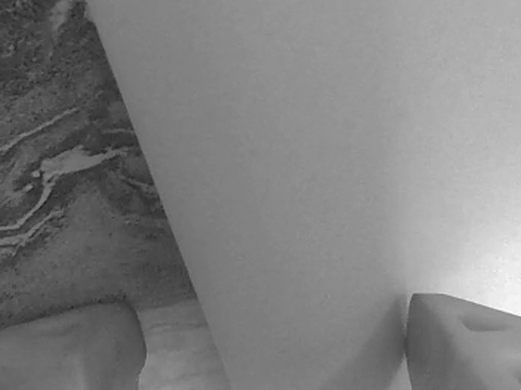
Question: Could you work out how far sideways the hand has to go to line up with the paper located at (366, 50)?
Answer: 0.6 inches right

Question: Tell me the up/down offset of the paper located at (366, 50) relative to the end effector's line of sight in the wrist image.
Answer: 1.6 inches up

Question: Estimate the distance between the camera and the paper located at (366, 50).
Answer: 3.5 inches

